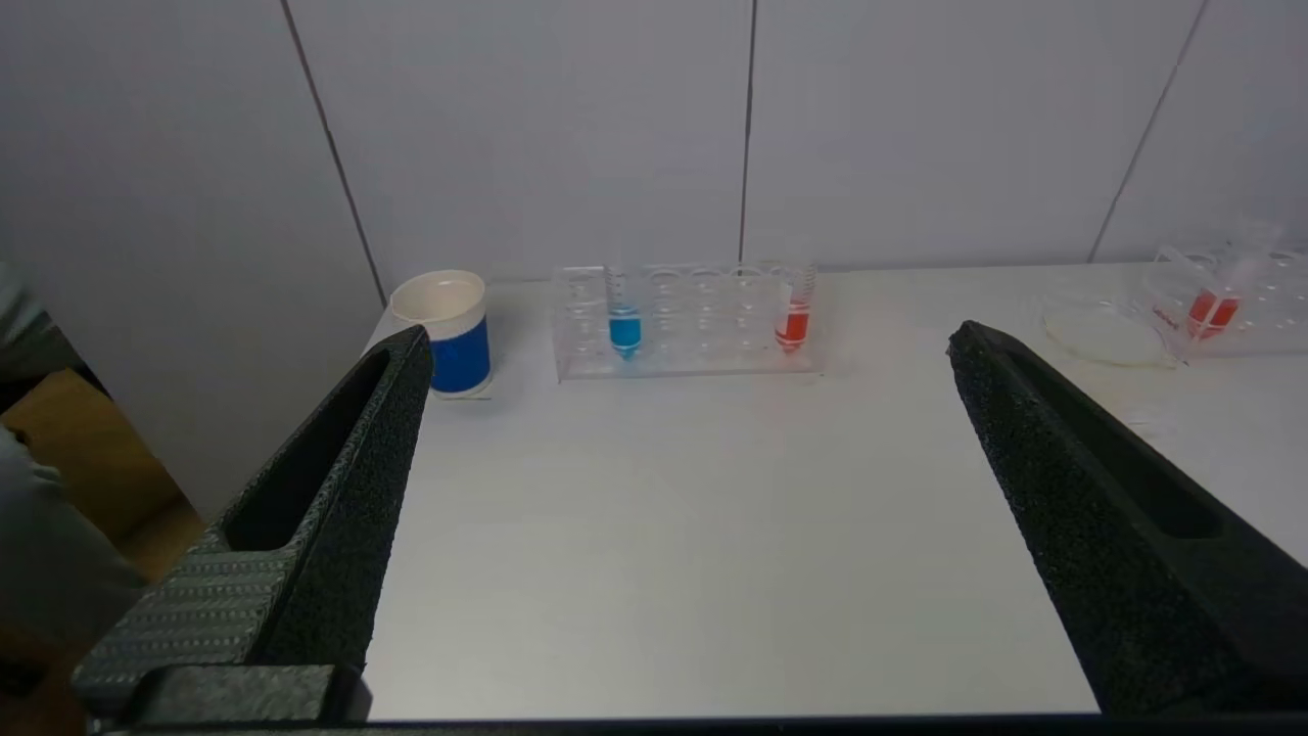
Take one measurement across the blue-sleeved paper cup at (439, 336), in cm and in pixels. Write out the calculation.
True size ≈ 10.8 cm
Edge pixels: (435, 272), (444, 397)
Size in the image = sqrt((444 - 435)^2 + (397 - 272)^2) = 125 px
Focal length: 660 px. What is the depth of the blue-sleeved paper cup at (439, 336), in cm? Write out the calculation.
Depth = focal length * true size / size in the image = 660 * 10.8 / 125 = 57.0 cm
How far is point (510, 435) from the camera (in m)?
0.543
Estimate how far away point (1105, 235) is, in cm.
72.3
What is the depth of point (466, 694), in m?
0.380
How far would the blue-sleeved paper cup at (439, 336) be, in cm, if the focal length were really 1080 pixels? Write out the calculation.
Depth = focal length * true size / size in the image = 1080 * 10.8 / 125 = 93.3 cm
